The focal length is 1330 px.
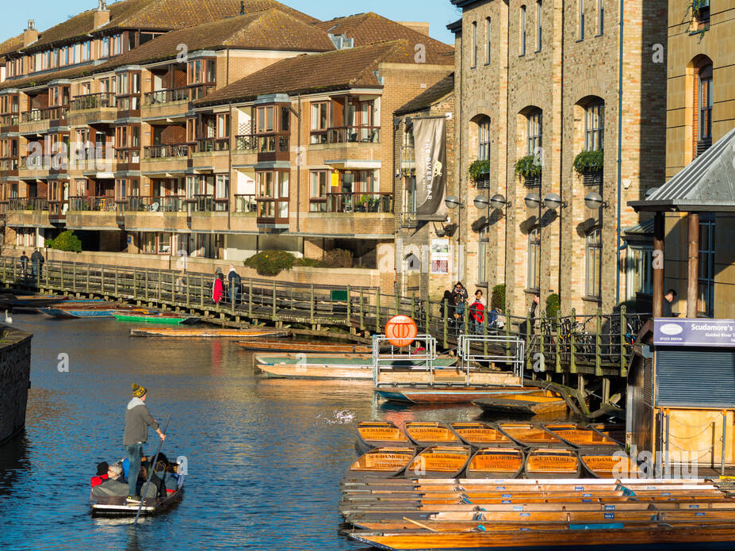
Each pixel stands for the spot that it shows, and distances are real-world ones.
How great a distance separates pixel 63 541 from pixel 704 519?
10100 millimetres

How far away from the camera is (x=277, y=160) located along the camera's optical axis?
6778cm

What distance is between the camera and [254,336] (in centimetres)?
5510

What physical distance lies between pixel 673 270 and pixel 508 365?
969 centimetres

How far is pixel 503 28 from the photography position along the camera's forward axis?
162 ft

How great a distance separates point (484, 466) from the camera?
973 inches

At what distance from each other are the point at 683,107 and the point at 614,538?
15.1 meters

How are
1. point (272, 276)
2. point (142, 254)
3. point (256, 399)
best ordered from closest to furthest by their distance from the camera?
point (256, 399)
point (272, 276)
point (142, 254)

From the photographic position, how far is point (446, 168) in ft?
180

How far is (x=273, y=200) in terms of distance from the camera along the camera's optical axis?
67.4 meters

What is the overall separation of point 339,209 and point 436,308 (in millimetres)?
13280

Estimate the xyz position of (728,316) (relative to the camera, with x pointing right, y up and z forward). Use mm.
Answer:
(8232, -939, 30136)

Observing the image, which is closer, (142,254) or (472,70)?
(472,70)

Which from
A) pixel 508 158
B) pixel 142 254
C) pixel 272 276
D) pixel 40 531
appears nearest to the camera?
pixel 40 531

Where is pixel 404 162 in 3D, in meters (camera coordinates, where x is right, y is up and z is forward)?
(1.66, 5.04, 59.39)

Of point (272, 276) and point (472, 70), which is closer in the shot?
point (472, 70)

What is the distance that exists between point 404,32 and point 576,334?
43.6m

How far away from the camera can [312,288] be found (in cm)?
5548

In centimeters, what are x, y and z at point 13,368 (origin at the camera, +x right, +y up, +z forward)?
(-799, -209, 3039)

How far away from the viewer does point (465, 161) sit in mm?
52970

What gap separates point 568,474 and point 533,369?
13.7m

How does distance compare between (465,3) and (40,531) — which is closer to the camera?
(40,531)

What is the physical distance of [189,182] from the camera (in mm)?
79779
